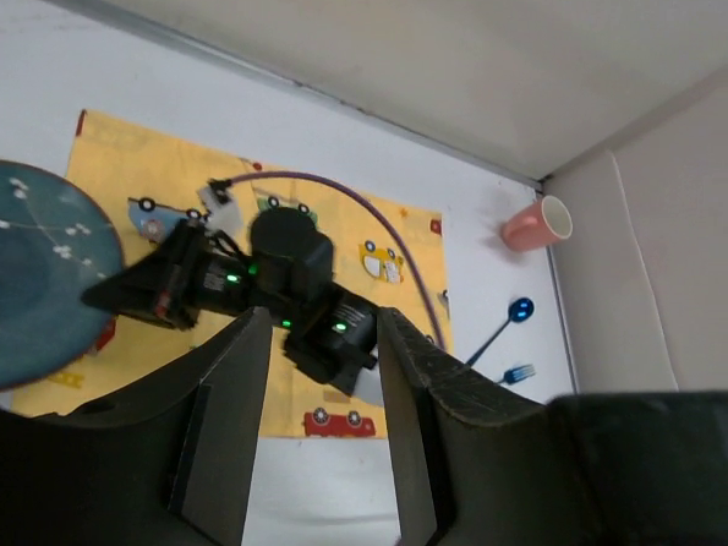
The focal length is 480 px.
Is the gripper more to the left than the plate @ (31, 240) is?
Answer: no
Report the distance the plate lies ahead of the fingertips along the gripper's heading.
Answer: 0.225m
